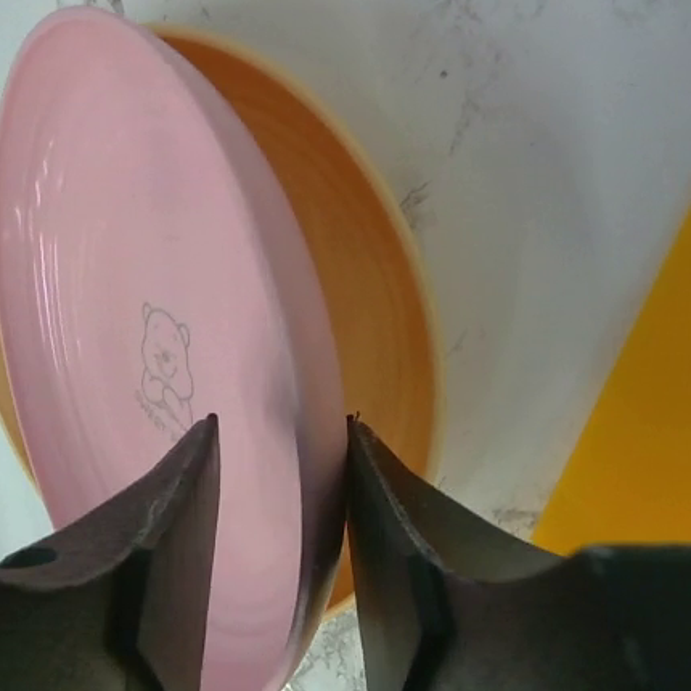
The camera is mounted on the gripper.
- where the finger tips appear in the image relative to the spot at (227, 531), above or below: Above
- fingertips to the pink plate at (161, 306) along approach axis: 5.8 centimetres
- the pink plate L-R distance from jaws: Left 3.8 centimetres
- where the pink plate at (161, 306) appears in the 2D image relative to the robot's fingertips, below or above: Above
